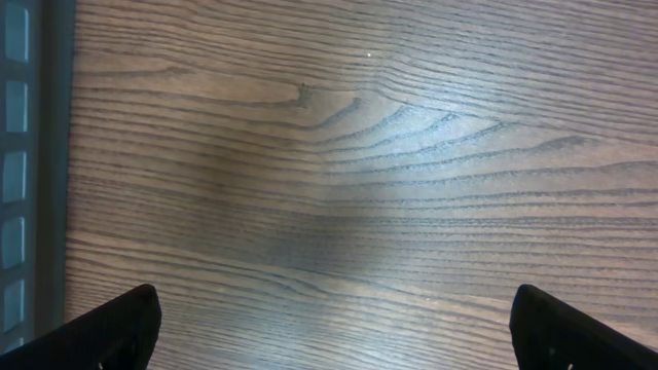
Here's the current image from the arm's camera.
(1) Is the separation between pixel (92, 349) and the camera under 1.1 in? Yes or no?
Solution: No
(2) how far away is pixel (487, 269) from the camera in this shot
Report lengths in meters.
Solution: 0.230 m from the camera.
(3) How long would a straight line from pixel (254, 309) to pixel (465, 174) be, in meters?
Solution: Straight line: 0.174 m.
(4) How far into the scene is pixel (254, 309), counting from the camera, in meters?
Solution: Looks like 0.238 m.
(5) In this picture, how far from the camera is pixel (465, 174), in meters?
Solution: Estimated at 0.222 m.
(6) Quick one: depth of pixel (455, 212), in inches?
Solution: Depth: 8.9 in.
